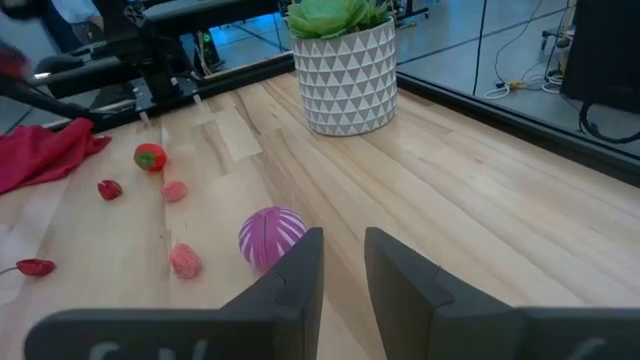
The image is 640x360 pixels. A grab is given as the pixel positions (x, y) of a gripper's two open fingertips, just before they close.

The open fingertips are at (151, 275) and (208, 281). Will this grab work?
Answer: No

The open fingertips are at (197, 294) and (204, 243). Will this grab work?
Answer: No

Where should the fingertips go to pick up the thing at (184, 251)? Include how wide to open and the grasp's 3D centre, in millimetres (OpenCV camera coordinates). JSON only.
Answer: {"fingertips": [[164, 271], [211, 259]], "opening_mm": 42, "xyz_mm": [-114, 73, 284]}

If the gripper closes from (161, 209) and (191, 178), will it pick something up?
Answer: Yes

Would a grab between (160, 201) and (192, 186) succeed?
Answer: Yes

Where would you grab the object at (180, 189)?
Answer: [[157, 202], [194, 184]]

